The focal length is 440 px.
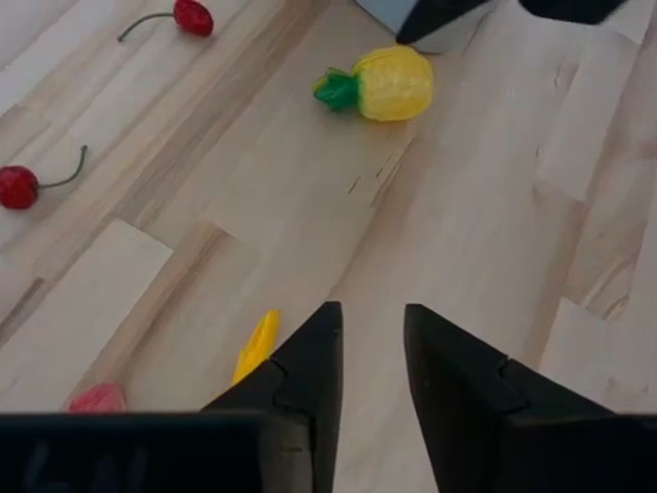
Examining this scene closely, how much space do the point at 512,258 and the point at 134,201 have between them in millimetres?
251

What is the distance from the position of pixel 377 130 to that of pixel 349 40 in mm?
84

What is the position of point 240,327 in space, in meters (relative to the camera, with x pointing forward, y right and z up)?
(0.258, -0.051, -0.047)

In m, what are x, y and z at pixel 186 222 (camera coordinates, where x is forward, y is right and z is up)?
(0.274, -0.087, 0.015)

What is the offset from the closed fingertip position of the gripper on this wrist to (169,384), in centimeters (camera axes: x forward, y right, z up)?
(13.2, -9.8, -5.5)

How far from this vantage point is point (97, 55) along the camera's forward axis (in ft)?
0.999

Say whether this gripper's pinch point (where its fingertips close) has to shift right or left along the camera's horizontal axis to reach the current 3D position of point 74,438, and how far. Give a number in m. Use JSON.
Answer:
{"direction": "left", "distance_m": 0.032}

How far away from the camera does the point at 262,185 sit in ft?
0.957

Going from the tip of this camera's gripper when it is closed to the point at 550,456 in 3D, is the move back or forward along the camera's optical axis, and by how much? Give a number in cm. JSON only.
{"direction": "back", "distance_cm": 6.2}

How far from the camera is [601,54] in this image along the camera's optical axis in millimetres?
395

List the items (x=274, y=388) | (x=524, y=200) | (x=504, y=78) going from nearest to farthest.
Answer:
(x=274, y=388), (x=524, y=200), (x=504, y=78)

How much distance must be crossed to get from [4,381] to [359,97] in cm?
26.4

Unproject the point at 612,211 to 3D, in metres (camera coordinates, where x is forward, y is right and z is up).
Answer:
(0.335, 0.218, 0.027)

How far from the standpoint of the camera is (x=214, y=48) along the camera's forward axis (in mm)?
323

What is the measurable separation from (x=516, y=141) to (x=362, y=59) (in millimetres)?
138

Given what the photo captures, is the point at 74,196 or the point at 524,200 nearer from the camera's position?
the point at 74,196

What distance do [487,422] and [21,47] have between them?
14.29 inches

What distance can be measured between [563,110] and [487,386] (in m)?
0.367

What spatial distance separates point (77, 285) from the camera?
25.0cm

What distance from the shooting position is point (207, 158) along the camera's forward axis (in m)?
0.291

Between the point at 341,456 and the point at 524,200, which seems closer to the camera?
the point at 341,456

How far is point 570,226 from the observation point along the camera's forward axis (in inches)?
12.71

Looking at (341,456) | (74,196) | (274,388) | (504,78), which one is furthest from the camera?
(504,78)

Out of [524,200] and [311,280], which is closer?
[311,280]

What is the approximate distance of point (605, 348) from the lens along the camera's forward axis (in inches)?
11.57

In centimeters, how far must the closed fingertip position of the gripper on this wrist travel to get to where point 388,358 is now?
16.6

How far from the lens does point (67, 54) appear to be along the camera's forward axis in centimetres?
30.1
